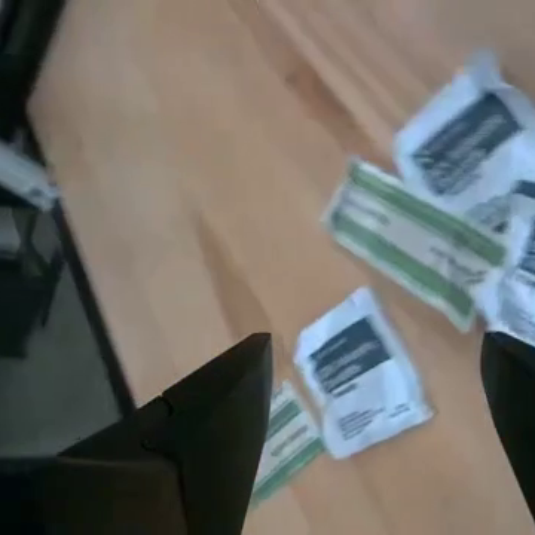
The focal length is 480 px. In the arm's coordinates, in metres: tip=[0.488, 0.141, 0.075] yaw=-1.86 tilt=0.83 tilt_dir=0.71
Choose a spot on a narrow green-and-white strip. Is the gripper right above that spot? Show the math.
Narrow green-and-white strip: at (416, 242)
Going straight down, the gripper lands at: (510, 331)
Gap right in the image ≈ -0.031 m
Gap up in the image ≈ 0.031 m
Image right, in the arm's axes = (cos(yaw), sin(yaw)) = (cos(-1.86), sin(-1.86)) = (-0.285, -0.958)
Image up, in the arm's axes = (-sin(yaw), cos(yaw)) = (0.958, -0.285)
Move = gap right * image right + gap up * image up = -0.031 * (-0.285, -0.958) + 0.031 * (0.958, -0.285) = (0.039, 0.021) m
Goal = tip + move = (0.488, 0.141) + (0.039, 0.021) = (0.527, 0.162) m
Distance to move = sqrt(0.039^2 + 0.021^2) = 0.044 m
Lined up (within 0.02 m)? 0.044 >= 0.02, so no
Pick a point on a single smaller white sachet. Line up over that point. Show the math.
Single smaller white sachet: at (360, 370)
Going straight down, the gripper lands at: (510, 331)
Gap right in the image ≈ -0.059 m
Gap up in the image ≈ -0.018 m
Image right, in the arm's axes = (cos(yaw), sin(yaw)) = (cos(-1.86), sin(-1.86)) = (-0.285, -0.958)
Image up, in the arm's axes = (-sin(yaw), cos(yaw)) = (0.958, -0.285)
Move = gap right * image right + gap up * image up = -0.059 * (-0.285, -0.958) + (-0.018) * (0.958, -0.285) = (0.000, 0.062) m
Goal = tip + move = (0.488, 0.141) + (0.000, 0.062) = (0.488, 0.203) m
Distance to move = sqrt(0.000^2 + 0.062^2) = 0.062 m
Already lined up (within 0.02 m)? 0.062 >= 0.02, so no
